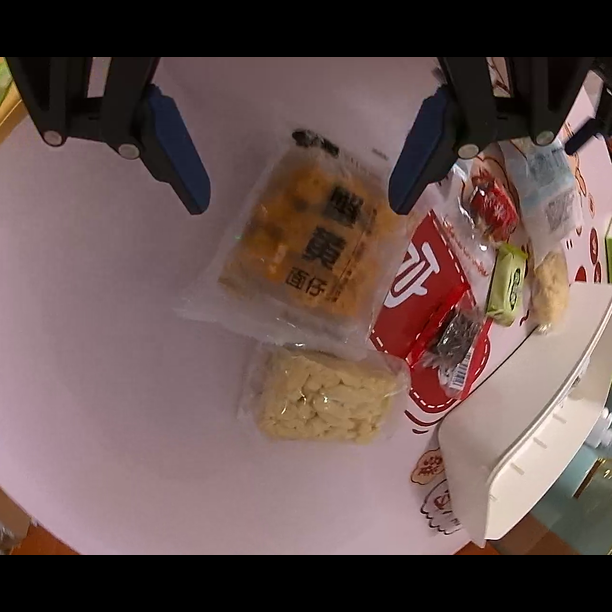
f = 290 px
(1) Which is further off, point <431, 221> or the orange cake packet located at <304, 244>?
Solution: Farther: point <431, 221>
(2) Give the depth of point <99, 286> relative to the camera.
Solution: Approximately 14.6 cm.
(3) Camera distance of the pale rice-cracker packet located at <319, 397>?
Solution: Around 16.3 cm.
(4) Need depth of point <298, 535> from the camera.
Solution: The depth is 23.3 cm.
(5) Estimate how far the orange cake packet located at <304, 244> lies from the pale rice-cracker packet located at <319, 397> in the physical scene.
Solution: That's roughly 8.8 cm.
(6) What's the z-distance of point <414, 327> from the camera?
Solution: I'd say 20.9 cm.
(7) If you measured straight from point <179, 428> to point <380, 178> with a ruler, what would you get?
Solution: It's about 20.2 cm.
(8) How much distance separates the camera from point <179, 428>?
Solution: Around 17.8 cm.
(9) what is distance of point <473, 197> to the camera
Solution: Looks like 18.6 cm.
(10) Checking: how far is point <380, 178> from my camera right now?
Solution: Somewhere near 14.0 cm.
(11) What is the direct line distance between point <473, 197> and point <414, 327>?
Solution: Just about 11.1 cm.
